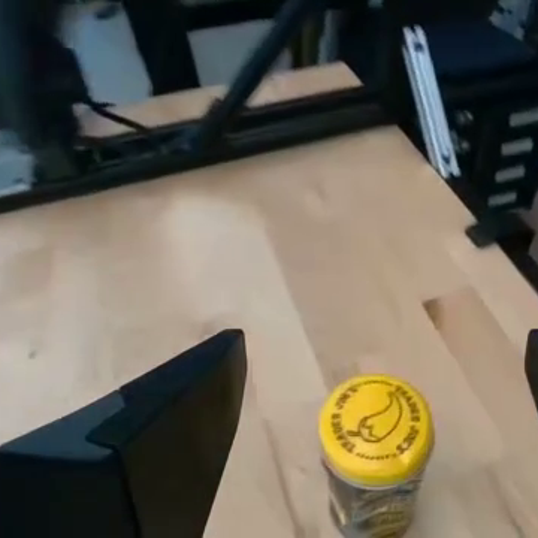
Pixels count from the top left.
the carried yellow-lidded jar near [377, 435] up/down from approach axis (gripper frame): 3in down
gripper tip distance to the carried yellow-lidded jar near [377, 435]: 4in
